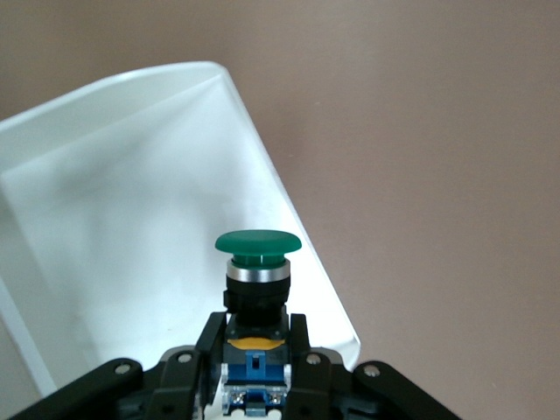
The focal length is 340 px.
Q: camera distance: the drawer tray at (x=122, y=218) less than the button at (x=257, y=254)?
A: No.
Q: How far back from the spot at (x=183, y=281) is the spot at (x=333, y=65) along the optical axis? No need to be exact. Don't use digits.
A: Seven centimetres.
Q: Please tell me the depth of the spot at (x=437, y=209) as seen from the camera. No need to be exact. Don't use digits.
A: Thirty-six centimetres.
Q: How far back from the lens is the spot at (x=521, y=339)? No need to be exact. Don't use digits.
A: Thirty-seven centimetres.
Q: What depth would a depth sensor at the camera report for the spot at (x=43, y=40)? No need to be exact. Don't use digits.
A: Thirty-four centimetres.
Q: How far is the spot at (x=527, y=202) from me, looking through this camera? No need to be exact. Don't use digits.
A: Thirty-seven centimetres.
